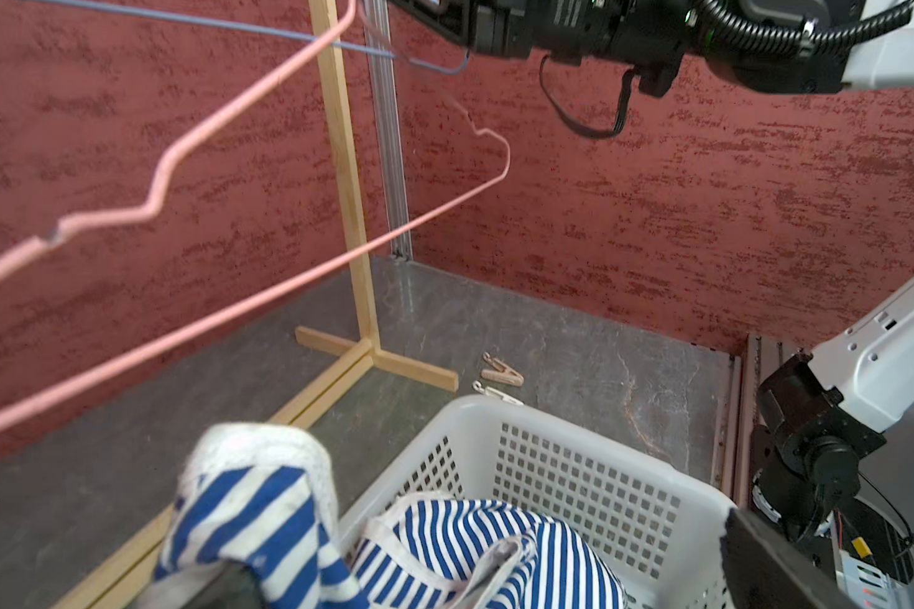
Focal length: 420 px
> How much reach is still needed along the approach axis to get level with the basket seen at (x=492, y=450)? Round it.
23 cm
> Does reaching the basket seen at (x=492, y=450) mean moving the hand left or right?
left
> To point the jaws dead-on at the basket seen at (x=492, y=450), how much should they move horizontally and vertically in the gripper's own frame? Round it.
left: 2 cm / down: 22 cm
